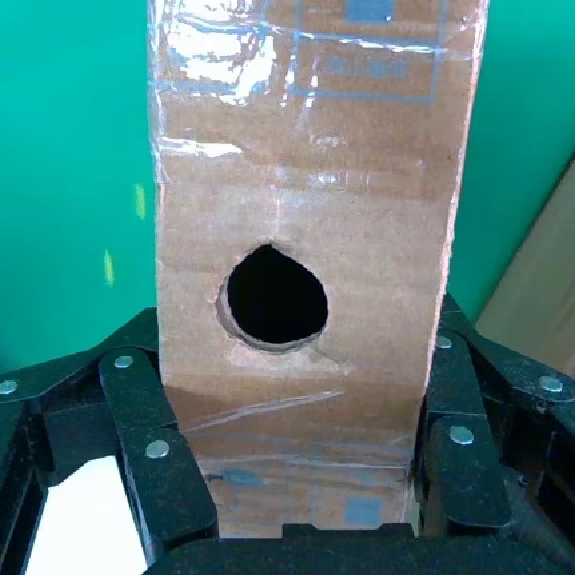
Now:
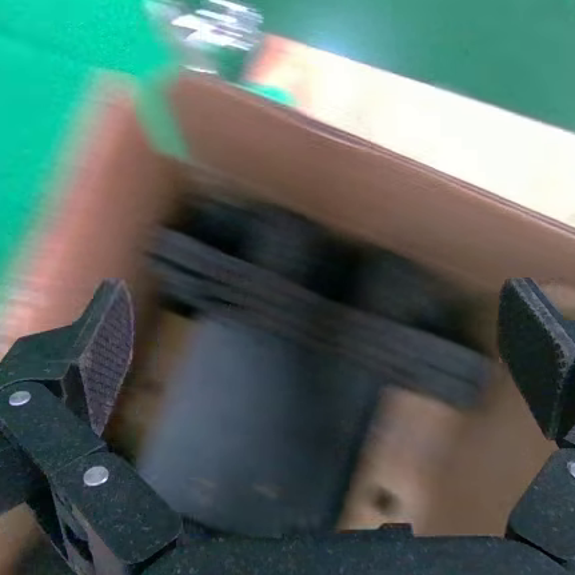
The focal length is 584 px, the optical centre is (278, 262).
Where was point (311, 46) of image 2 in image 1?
out of view
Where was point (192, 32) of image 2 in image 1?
out of view
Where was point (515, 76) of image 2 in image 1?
out of view
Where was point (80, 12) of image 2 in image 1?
out of view
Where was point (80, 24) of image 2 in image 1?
out of view
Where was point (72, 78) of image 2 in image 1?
out of view
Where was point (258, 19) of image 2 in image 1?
out of view
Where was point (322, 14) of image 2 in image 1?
out of view
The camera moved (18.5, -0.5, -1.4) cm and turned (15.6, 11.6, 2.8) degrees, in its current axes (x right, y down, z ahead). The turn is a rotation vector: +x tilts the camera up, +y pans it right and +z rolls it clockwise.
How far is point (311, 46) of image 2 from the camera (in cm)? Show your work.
Match in image 1: out of view, so can't triangulate
Depth by eye ≈ 47.3 cm
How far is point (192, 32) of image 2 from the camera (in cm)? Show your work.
Match in image 1: out of view, so can't triangulate
Depth by eye ≈ 47.5 cm
